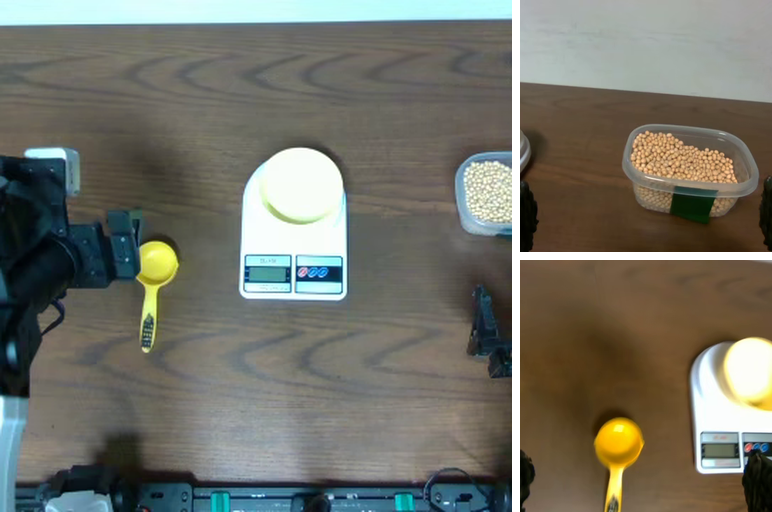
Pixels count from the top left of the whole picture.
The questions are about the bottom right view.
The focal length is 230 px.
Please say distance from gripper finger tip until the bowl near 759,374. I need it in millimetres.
359

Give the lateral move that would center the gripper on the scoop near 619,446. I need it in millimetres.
31 left

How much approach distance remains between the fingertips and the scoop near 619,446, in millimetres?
186

